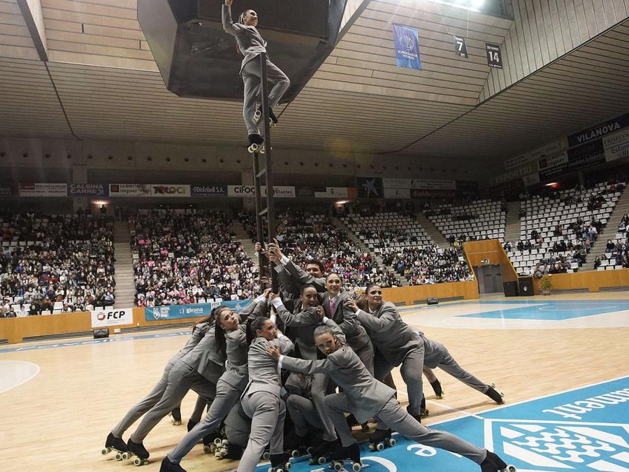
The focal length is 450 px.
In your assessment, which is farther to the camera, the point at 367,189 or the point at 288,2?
the point at 367,189

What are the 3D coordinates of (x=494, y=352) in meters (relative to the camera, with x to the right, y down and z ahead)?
(3.51, 2.28, 8.90)

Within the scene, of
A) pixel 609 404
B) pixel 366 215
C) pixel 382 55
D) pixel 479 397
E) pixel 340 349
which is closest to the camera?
pixel 340 349

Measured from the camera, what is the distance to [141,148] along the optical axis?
2641 centimetres

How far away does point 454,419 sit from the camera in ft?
16.5

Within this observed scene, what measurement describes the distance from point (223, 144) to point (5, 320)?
15275mm

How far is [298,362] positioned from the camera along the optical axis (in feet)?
12.8

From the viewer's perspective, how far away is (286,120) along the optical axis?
77.1 feet

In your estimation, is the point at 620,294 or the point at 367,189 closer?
the point at 620,294

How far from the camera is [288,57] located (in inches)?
224

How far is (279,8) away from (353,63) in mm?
14064

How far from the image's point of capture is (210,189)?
2802 cm

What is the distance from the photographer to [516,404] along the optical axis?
17.4ft

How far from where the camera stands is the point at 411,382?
477cm

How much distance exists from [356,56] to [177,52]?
46.8ft

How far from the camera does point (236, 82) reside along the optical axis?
6080mm

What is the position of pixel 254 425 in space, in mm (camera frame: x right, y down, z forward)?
(-495, 1564, 3700)

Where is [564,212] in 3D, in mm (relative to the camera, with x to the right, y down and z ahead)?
(15584, -1443, 28541)

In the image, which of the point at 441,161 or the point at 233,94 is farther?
the point at 441,161

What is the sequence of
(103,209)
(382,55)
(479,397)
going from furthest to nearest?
(103,209) → (382,55) → (479,397)

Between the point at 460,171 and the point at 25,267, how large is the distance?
29.9m

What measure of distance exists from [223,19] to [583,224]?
27254 mm

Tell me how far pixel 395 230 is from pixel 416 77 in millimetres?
13334
